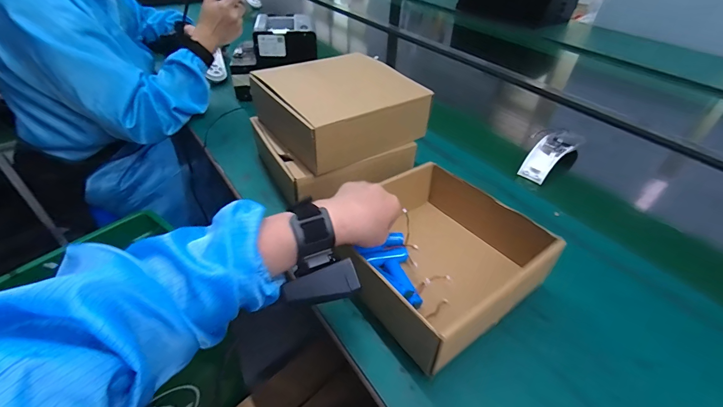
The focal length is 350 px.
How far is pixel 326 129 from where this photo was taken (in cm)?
41.9

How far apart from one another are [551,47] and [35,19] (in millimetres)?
1591

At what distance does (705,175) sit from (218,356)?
1948 millimetres

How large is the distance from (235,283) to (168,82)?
54.1cm

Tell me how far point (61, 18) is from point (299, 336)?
3.138 feet

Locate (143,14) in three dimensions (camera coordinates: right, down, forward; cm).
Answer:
(-59.1, -51.1, 94.0)

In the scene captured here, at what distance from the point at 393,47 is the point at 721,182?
157.8cm

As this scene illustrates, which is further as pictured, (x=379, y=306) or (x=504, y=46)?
(x=504, y=46)

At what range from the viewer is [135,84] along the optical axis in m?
0.606

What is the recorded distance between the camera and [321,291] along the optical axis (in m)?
0.316

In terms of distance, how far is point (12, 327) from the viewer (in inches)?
8.26

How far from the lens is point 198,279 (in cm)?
25.5

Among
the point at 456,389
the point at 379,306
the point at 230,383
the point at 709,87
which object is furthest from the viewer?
the point at 709,87

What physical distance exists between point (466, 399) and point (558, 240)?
0.188 m

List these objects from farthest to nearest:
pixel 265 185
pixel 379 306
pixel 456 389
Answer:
pixel 265 185 > pixel 379 306 > pixel 456 389

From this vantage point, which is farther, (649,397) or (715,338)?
(715,338)

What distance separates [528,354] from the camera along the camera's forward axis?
1.210 ft

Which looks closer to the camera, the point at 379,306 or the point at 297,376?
the point at 379,306

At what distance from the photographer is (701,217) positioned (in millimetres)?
1480

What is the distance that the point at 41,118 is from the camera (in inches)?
27.59

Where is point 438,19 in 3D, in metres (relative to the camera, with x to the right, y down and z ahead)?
(0.547, -1.313, 2.480)

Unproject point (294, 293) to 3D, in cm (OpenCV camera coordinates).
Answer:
(-6.0, 8.1, 31.3)

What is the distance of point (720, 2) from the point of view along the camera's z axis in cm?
115.6
